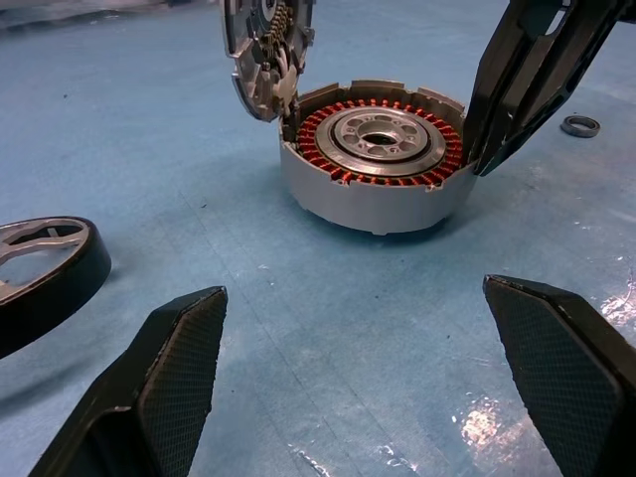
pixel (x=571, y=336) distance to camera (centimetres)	6.8
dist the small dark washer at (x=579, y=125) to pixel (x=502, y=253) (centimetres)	14.6
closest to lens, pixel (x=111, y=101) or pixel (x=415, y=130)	pixel (x=415, y=130)
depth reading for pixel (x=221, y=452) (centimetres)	11.0
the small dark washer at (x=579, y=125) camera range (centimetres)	25.1
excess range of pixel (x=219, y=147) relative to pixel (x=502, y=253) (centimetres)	6.0
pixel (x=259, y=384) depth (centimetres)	12.6
